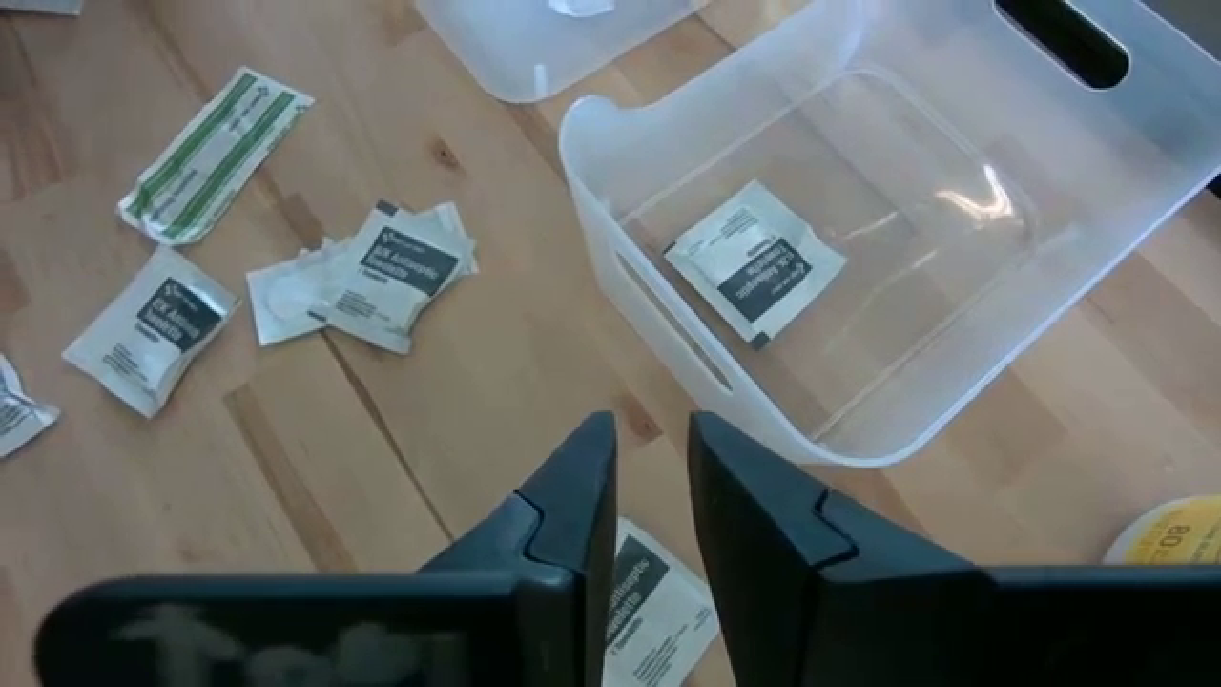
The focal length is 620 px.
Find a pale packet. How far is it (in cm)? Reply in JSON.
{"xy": [409, 256], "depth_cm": 25.8}
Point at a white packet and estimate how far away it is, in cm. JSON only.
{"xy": [155, 327], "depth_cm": 24.5}
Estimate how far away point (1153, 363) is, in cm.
25.7
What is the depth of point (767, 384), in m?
0.248
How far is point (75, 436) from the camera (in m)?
0.233
